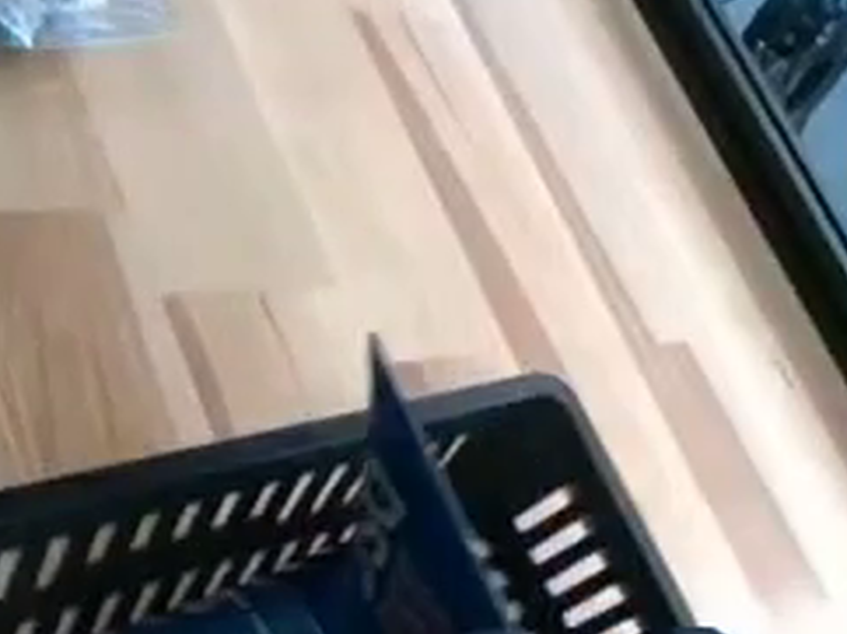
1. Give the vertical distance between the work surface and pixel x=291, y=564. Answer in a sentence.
It's 26 mm up.
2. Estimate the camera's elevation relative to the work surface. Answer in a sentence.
It's 193 mm up.
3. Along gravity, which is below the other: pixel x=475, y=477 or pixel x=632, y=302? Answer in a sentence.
Pixel x=632, y=302 is lower.
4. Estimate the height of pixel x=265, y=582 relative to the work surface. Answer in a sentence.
It's 26 mm up.
